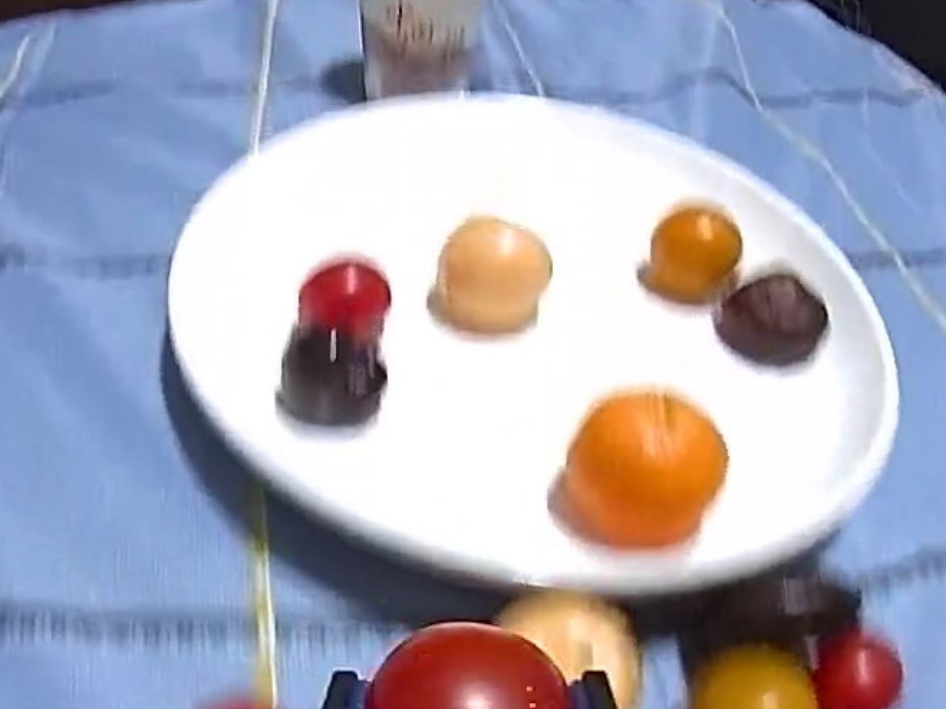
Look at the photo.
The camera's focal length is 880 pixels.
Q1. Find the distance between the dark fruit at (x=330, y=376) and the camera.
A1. 259 millimetres

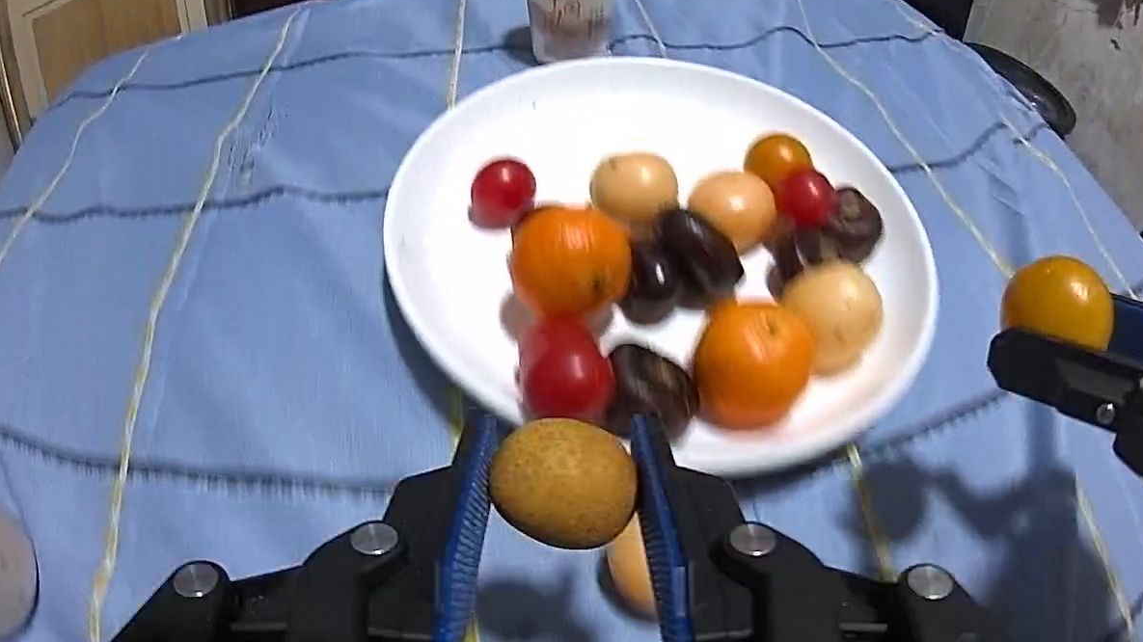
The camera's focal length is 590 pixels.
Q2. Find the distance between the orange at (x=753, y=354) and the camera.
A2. 197 millimetres

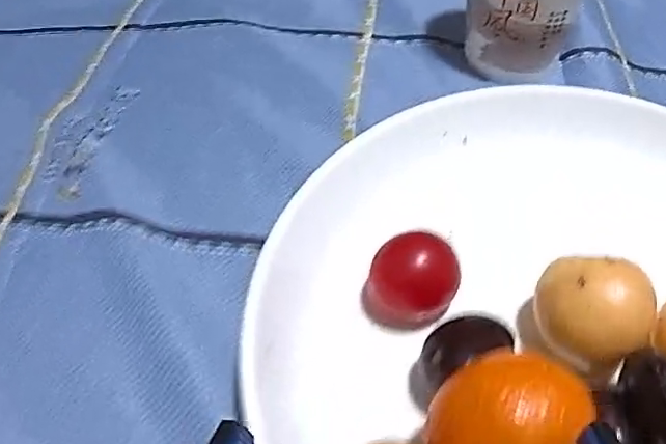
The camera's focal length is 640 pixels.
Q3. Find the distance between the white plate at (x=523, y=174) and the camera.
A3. 272 millimetres

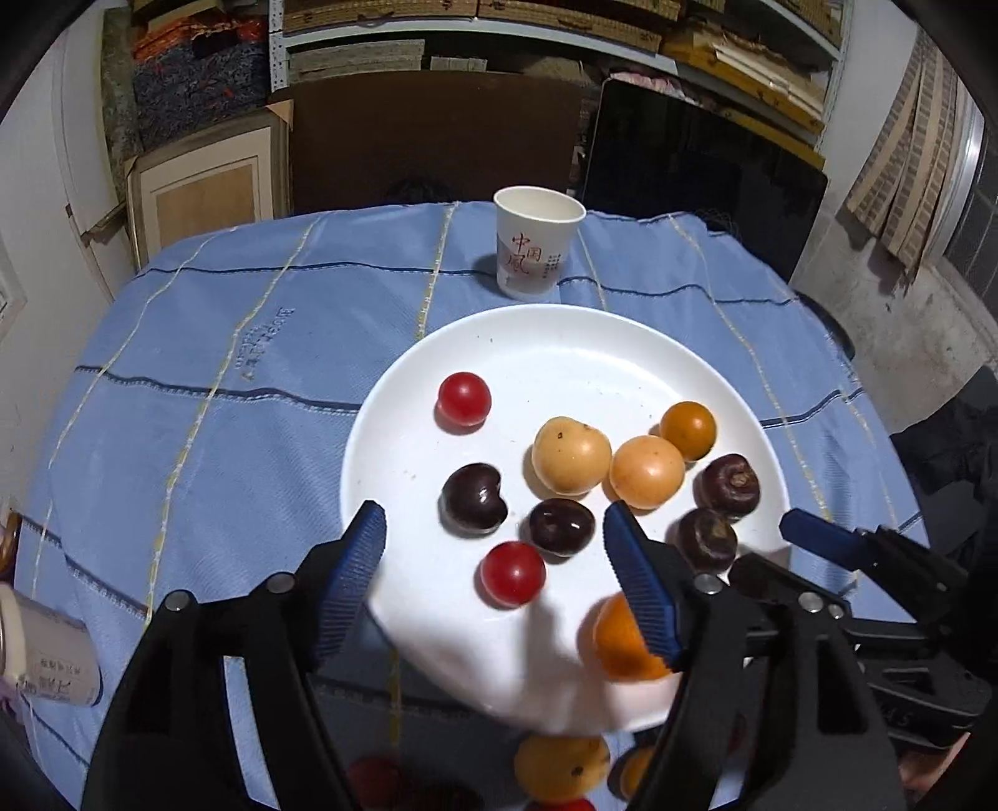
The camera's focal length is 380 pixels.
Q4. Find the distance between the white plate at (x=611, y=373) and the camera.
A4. 261 millimetres

